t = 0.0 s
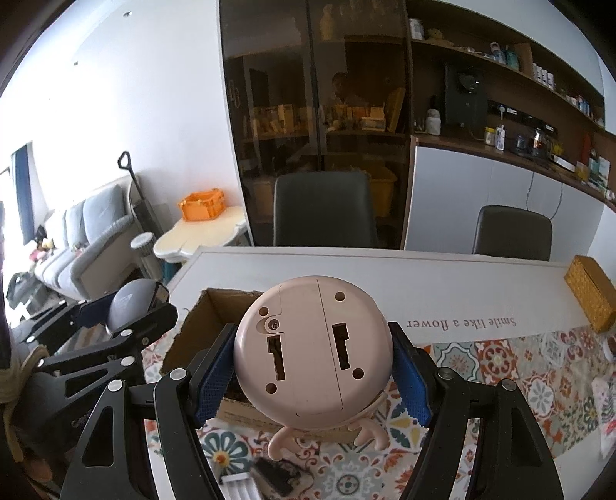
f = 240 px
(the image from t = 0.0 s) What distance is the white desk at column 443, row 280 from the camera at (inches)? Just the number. 20.1
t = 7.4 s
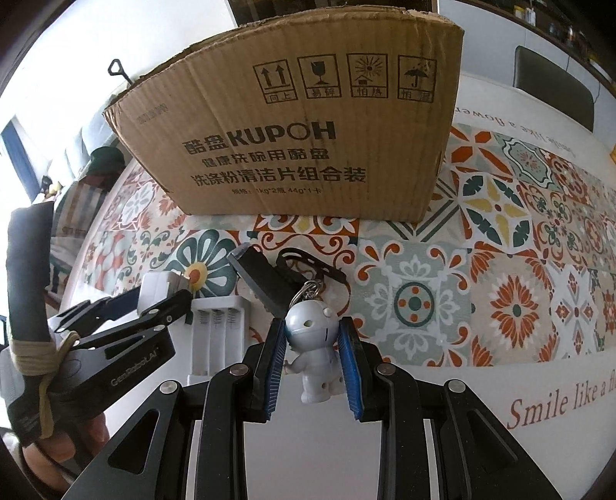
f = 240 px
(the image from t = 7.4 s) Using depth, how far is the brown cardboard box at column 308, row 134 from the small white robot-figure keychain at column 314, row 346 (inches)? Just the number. 4.3
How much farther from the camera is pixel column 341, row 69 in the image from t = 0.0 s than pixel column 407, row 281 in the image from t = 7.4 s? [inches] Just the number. 25.5
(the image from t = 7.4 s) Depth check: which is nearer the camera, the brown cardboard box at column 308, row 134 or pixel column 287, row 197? brown cardboard box at column 308, row 134
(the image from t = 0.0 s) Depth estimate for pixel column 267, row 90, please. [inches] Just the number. 35.4
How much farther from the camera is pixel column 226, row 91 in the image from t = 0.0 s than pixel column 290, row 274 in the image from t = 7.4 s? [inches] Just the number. 27.5
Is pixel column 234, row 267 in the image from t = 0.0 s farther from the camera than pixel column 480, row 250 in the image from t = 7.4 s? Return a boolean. True
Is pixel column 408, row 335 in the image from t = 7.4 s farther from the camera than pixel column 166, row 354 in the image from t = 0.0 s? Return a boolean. False
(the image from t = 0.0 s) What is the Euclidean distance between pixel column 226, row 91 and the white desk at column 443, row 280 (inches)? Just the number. 46.3
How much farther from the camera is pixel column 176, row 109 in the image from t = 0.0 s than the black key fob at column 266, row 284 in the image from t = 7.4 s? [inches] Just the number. 42.1
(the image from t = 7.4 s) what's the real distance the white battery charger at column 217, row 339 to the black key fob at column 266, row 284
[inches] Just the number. 2.3
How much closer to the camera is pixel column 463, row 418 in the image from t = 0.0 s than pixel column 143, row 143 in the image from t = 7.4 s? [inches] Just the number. 3.2
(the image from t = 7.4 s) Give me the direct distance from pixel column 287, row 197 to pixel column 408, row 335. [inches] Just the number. 5.3
